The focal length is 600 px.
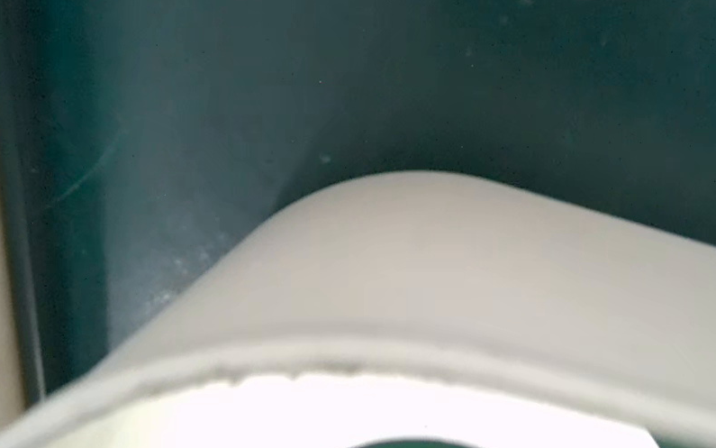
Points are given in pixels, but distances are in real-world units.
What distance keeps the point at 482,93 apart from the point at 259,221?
0.051 metres

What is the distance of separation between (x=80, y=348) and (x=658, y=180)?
0.430 feet

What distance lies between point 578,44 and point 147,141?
85 millimetres

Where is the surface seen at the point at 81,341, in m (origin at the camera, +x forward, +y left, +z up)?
(0.146, 0.064, -0.026)

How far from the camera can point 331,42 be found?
0.371ft

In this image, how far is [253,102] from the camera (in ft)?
0.393

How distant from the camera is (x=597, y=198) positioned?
11.3 centimetres

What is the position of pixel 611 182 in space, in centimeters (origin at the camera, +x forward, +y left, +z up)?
(11.1, -4.8, 0.7)

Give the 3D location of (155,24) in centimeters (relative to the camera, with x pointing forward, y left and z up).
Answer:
(11.9, 3.8, 3.5)

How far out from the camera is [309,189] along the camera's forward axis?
122mm

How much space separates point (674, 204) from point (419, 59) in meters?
0.054

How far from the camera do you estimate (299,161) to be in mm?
121

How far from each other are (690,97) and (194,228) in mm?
99

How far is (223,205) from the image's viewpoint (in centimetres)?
12.8

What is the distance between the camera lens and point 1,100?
114 mm

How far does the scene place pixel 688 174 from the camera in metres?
0.108

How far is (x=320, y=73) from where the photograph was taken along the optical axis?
115 mm
